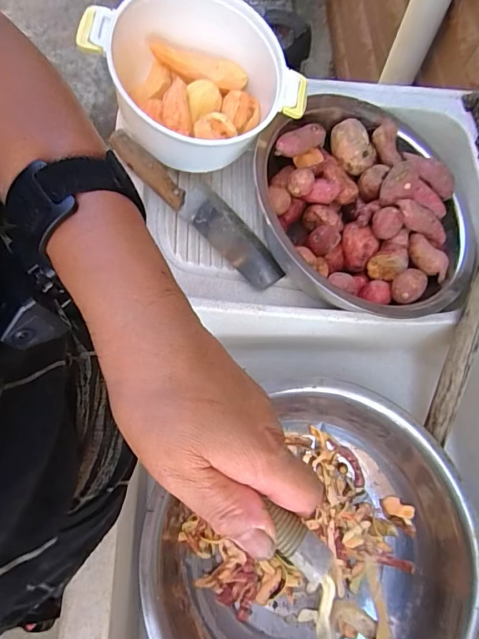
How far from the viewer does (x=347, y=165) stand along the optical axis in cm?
65.0

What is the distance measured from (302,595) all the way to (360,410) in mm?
267

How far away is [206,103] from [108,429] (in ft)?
1.508

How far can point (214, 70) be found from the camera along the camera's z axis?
1.938 feet

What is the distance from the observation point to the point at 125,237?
7.75 inches

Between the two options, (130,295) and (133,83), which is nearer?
(130,295)

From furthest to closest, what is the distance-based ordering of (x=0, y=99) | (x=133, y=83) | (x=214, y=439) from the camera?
(x=133, y=83)
(x=0, y=99)
(x=214, y=439)

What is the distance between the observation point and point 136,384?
18.1 centimetres

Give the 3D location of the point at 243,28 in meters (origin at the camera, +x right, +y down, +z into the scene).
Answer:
(0.005, -0.377, 0.559)

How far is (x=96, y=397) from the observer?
0.970 feet

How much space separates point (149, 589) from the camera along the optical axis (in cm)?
47.5

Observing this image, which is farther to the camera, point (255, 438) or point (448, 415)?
point (448, 415)

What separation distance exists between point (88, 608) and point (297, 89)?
2.015 ft

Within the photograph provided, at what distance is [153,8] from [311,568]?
66.6 cm

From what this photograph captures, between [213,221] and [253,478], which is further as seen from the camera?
[213,221]

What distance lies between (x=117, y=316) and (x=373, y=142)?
0.597 metres

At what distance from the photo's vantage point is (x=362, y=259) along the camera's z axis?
2.040ft

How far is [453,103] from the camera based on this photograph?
68.1cm

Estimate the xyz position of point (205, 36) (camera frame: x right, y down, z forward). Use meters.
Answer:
(-0.047, -0.386, 0.590)

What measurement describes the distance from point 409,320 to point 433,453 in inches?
7.09

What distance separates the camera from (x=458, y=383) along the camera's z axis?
1.926ft

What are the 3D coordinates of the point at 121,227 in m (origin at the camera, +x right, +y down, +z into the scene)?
(-0.054, -0.042, 0.199)

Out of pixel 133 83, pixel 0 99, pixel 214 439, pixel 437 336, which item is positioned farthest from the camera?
pixel 437 336
